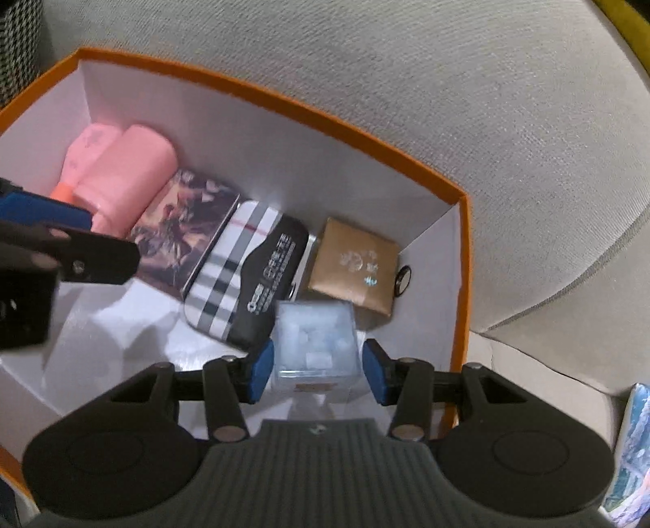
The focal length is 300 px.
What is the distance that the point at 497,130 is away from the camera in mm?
128

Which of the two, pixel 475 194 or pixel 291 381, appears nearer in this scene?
pixel 291 381

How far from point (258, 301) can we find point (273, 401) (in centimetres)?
6.3

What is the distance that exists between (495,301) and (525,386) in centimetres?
13.4

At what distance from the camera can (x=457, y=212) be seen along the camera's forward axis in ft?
0.485

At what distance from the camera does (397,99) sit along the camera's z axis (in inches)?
5.12

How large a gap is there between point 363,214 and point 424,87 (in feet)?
0.275

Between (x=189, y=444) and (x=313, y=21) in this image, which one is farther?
(x=313, y=21)

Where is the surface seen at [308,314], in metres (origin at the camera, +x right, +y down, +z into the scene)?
(-0.005, 0.018, 0.128)

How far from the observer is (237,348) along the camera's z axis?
0.160 m

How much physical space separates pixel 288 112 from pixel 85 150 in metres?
0.141

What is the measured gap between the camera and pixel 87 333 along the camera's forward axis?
0.144 meters

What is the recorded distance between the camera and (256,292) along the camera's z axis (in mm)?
171

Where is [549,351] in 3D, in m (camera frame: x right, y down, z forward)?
(0.266, 0.092, 0.269)

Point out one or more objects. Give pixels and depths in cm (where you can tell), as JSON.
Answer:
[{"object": "clear plastic cube", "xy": [315, 345]}, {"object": "orange-rimmed white box", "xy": [309, 118], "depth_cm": 13.1}, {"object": "gold box", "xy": [354, 260], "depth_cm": 17.5}]

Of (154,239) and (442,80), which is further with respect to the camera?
(154,239)

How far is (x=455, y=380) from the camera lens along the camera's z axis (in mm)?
81

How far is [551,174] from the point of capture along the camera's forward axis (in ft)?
0.439
